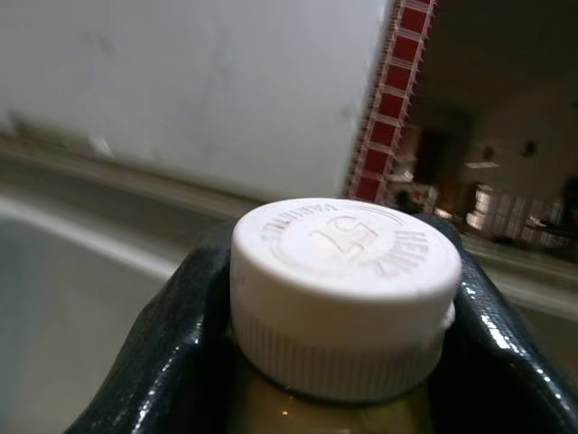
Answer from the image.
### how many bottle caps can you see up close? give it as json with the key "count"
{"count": 1}

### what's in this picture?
a close-up of a bottle's screw top held between dark gripper fingers, with a blurry room behind it.

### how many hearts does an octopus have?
an octopus has three hearts.

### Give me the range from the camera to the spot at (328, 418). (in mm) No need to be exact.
about 58 mm

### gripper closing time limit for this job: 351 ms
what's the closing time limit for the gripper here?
the gripper's closing time limit is 351 ms.

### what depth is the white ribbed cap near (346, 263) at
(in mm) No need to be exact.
about 60 mm

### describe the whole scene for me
a bottle is right up against the camera, with shiny dark gripper fingers on either side of it. behind it there's a pale, blurry surface and a strip of small red tiles with light lines between them. off to the right is a dim area with some bright spots and blurred shapes.

